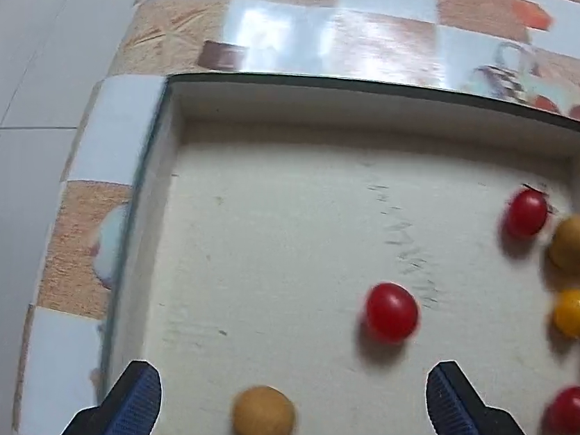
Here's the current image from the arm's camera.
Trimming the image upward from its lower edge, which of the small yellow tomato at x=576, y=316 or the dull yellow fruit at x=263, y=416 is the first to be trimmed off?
the dull yellow fruit
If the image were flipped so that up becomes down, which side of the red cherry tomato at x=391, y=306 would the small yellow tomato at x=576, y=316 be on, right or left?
right
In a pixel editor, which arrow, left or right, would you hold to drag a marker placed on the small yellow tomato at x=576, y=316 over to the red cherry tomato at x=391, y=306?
left
